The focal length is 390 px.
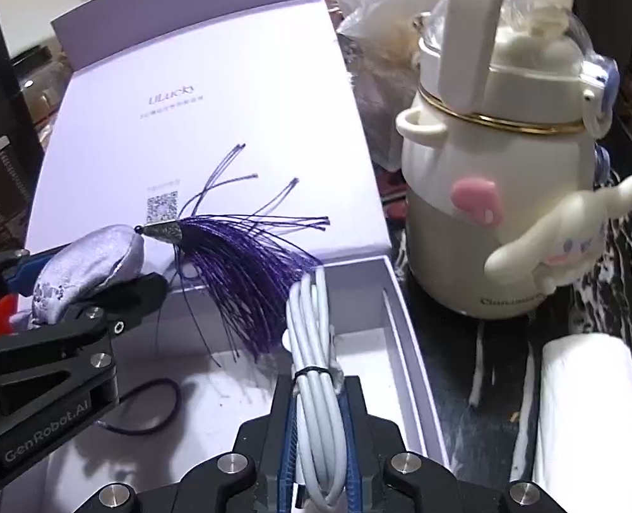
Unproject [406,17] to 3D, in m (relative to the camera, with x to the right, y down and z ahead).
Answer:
(0.059, -0.158, 0.216)

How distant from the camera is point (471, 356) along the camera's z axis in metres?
0.193

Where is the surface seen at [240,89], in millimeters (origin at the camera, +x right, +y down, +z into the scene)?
(-47, -104, 224)

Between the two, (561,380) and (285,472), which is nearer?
(285,472)

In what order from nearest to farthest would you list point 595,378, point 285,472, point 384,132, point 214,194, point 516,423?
point 285,472 < point 595,378 < point 516,423 < point 214,194 < point 384,132

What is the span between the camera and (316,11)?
24.7 cm

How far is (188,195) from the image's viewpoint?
0.200 meters

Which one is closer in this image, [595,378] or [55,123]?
[595,378]

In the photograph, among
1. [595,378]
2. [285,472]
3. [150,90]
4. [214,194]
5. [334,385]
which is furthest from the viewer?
[150,90]

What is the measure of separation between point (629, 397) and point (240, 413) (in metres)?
0.197

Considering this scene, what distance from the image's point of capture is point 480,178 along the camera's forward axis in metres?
0.140

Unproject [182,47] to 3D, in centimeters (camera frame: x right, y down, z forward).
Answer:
(-10.0, -15.9, 25.1)

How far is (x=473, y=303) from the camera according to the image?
0.188m

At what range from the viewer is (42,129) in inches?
13.78

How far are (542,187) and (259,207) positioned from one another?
0.130m

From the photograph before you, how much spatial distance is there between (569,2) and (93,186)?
0.909 feet

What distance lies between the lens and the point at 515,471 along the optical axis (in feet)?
0.472

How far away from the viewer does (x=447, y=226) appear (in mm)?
163

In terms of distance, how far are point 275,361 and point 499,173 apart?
5.73 inches

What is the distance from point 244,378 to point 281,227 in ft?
0.280

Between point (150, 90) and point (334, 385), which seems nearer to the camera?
point (334, 385)

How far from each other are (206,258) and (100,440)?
5.11 inches

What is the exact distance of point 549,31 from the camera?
110 millimetres
